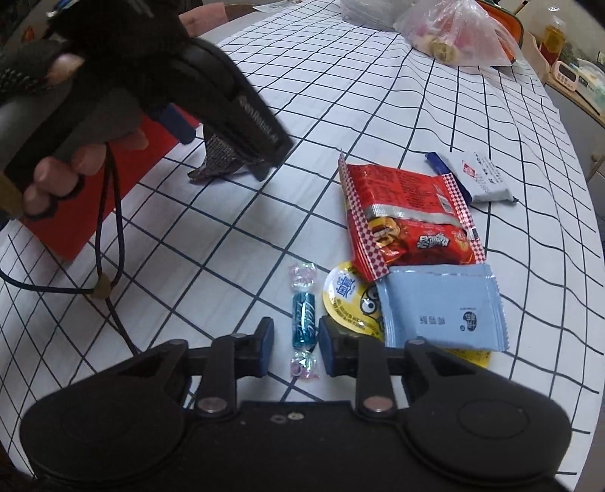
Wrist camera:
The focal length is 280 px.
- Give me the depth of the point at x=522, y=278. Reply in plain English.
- Approximately 17.1 centimeters.
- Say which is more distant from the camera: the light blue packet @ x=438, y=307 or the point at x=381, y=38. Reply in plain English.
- The point at x=381, y=38, I'd say.
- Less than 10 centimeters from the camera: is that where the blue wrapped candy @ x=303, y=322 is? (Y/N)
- N
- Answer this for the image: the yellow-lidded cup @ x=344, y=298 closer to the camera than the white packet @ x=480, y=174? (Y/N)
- Y
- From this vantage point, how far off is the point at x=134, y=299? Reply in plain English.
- 18.1 centimeters from the camera.
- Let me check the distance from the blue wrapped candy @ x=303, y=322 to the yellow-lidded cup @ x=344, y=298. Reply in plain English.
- ~2.8 centimeters
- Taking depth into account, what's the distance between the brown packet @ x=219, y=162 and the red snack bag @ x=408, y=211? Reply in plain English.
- It's about 15.1 centimeters.
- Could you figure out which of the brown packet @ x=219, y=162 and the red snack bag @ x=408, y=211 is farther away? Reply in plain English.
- The brown packet is farther.
